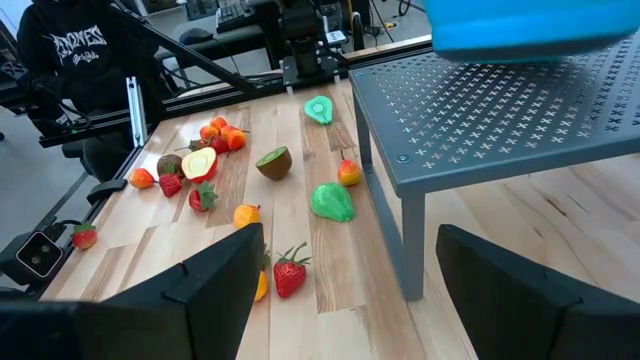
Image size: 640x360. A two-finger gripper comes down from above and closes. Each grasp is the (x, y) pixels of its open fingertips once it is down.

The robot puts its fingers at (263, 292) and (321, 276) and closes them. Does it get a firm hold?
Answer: Yes

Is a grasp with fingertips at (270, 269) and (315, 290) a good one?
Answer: Yes

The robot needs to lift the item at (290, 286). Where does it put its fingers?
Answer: [[266, 293], [320, 269]]

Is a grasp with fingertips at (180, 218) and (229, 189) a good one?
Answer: Yes

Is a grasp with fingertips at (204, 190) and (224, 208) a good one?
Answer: Yes

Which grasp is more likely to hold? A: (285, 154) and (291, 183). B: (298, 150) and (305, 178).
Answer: A

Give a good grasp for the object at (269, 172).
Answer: [[254, 174], [299, 168]]

